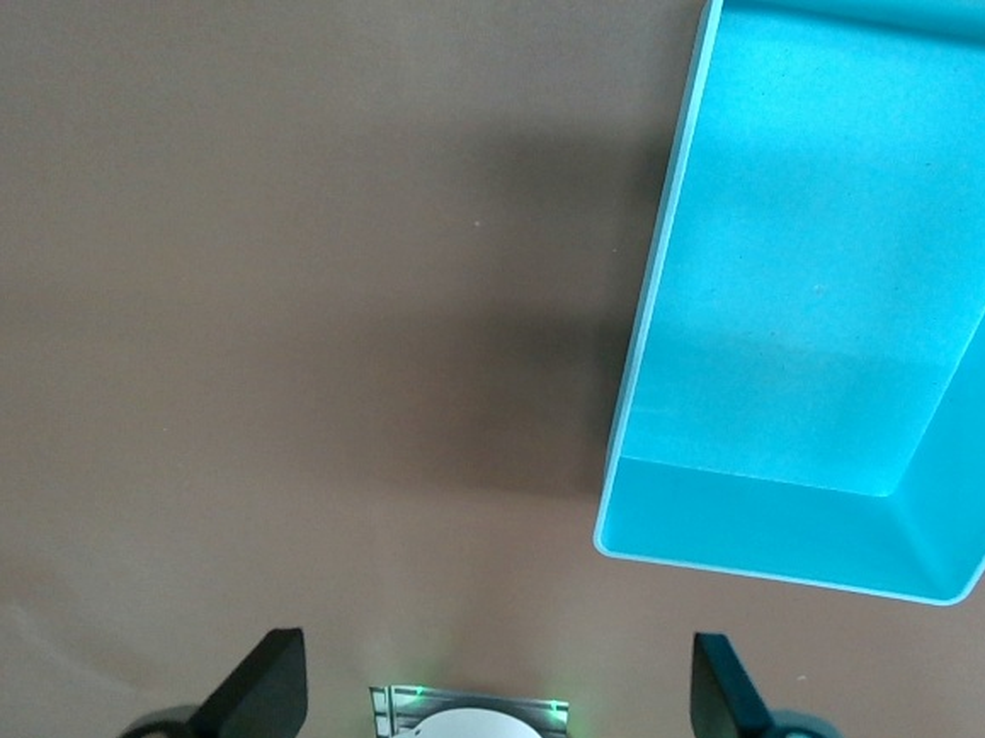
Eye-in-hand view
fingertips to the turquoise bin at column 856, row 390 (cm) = 37
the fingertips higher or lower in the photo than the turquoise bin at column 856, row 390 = lower
